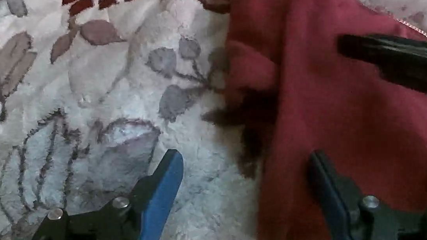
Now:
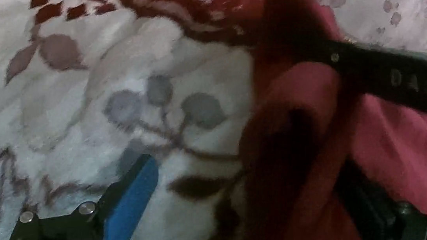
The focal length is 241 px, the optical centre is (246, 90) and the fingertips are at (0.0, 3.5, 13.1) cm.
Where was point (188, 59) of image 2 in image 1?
[210, 25]
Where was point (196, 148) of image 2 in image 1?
[223, 89]
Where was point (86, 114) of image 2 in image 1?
[129, 70]
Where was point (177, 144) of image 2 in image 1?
[207, 86]
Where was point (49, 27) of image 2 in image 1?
[84, 16]
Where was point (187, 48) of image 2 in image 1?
[207, 17]
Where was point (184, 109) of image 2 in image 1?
[211, 61]
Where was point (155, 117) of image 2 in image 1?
[188, 67]
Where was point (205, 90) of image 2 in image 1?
[226, 46]
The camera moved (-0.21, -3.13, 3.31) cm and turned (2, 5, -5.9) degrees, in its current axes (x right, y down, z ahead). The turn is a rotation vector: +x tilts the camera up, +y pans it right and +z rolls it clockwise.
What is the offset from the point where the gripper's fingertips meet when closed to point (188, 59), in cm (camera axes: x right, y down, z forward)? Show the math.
In image 1: (210, 25)
Lens distortion: too large to triangulate
Depth ≈ 16.8 cm
Right of the camera = (x - centre x) * depth / focal length = (188 - 246) * 16.8 / 241 = -4.0 cm
Down from the camera = (y - centre y) * depth / focal length = (59 - 90) * 16.8 / 241 = -2.2 cm
From the fingertips = (right, down, depth) - fingertips = (-4.0, -2.2, 16.8) - (0.0, 3.5, 13.1) = (-4.0, -5.7, 3.7) cm
Between the fingers? no
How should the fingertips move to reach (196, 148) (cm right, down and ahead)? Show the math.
In image 1: (223, 89)
Lens distortion: small
With the camera's turn undone = (223, 89) rotated by (-2, -5, 5.9) degrees = (201, 94)
Shift in y = 94 - 148 = -54 px
Pixels from centre = 94 - 90 = 4 px
Depth = (focal length * move down - pixels from centre * move ahead) / shift = (241 * (-3.13) - 4 * 3.31) / (-54) = (-754.33 - 13.24) / (-54) = -767.57 / (-54) = 14.2 cm
Right of the camera = (x - centre x) * depth / focal length = (196 - 246) * 14.2 / 241 = -2.9 cm
Down from the camera = (y - centre y) * depth / focal length = (148 - 90) * 14.2 / 241 = 3.4 cm
From the fingertips = (right, down, depth) - fingertips = (-2.9, 3.4, 14.2) - (0.0, 3.5, 13.1) = (-2.9, -0.1, 1.1) cm
Between the fingers? maybe
